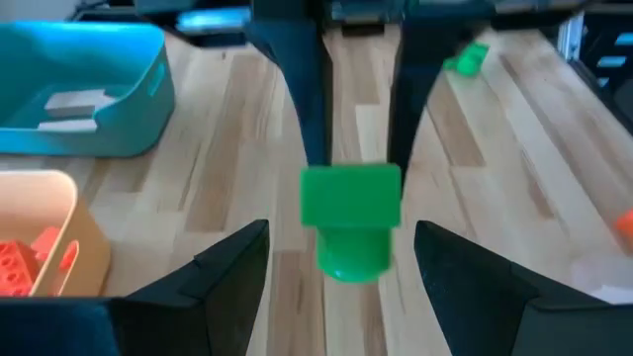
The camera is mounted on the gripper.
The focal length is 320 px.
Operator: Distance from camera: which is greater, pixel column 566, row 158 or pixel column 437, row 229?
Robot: pixel column 566, row 158
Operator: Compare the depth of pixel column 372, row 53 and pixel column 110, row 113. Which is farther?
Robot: pixel column 372, row 53
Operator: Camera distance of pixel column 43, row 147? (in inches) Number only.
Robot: 12.7
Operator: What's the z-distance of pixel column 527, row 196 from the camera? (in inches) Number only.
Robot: 12.4
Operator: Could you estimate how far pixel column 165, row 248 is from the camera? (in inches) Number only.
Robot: 11.0
